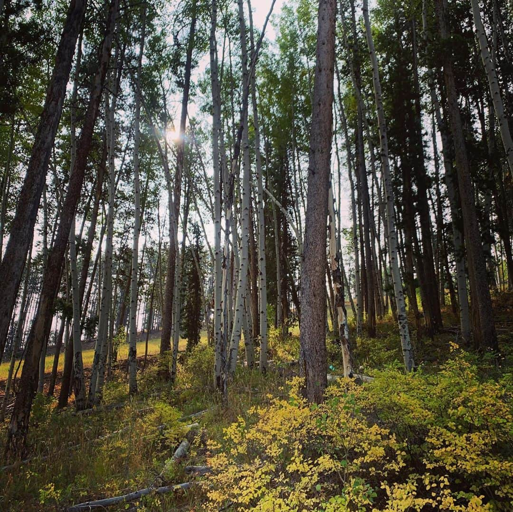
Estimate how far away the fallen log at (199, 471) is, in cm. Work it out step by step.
Opposite edges: (184, 469), (210, 471)
True size ≈ 32.8 cm
Size in the image = √((210 − 184)² + (471 − 469)²) = 26 px
Focal length ≈ 320 px
Distance = focal length × true size / size in the image = 320 × 32.8 / 26 = 403.7 cm
